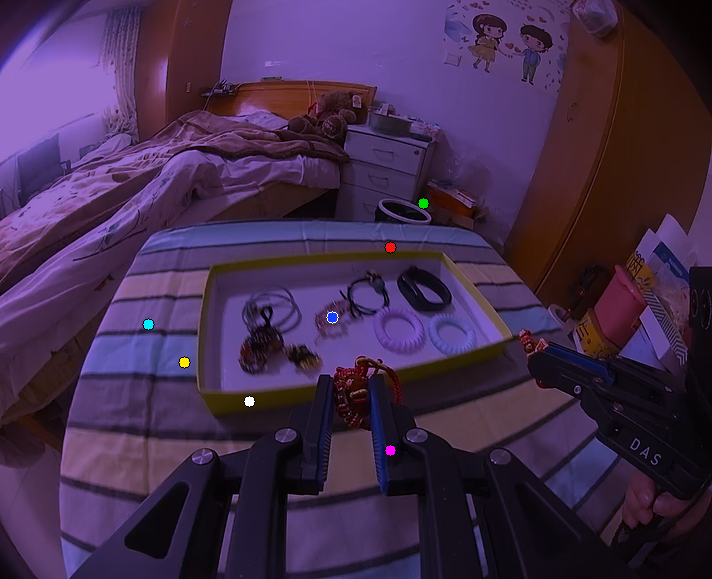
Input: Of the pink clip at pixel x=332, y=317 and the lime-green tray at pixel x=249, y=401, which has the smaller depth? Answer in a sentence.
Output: The closer one is the lime-green tray.
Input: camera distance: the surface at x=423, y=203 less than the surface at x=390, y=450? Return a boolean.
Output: false
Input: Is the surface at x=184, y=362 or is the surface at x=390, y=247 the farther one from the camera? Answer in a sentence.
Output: The surface at x=390, y=247 lies farther out.
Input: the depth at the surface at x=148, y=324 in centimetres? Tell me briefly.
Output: 21.5cm or so.
